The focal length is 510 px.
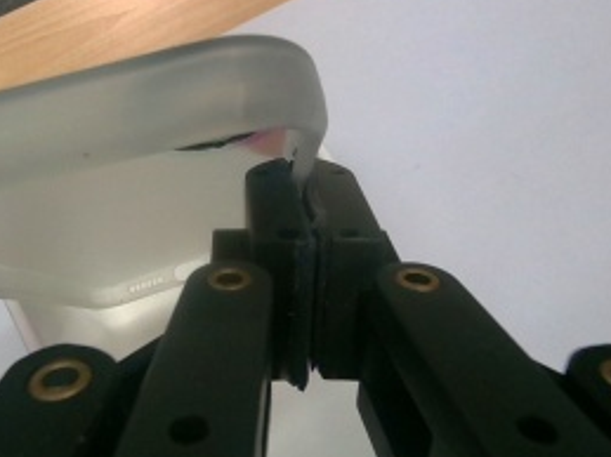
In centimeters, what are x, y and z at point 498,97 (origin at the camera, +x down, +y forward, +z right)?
(-6.6, 27.2, 9.8)

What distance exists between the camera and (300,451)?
0.203 meters

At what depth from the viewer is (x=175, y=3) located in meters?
0.305

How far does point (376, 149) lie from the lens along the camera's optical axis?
25.7cm

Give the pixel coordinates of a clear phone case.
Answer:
(55, 142)

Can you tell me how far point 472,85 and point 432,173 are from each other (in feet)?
0.184

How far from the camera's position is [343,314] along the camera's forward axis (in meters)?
0.090

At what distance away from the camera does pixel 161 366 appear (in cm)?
6.1

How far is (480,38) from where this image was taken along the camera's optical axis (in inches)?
11.21

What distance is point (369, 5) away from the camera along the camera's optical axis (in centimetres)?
28.8

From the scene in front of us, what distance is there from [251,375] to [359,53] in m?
0.245

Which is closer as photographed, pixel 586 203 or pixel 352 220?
pixel 352 220

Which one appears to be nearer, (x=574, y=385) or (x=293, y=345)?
(x=574, y=385)

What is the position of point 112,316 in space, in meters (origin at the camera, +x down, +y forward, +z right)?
(0.039, 0.216, -0.085)

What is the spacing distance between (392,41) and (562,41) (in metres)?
0.090

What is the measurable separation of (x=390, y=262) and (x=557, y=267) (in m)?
0.182

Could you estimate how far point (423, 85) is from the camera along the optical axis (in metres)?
0.272

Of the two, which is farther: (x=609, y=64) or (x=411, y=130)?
(x=609, y=64)
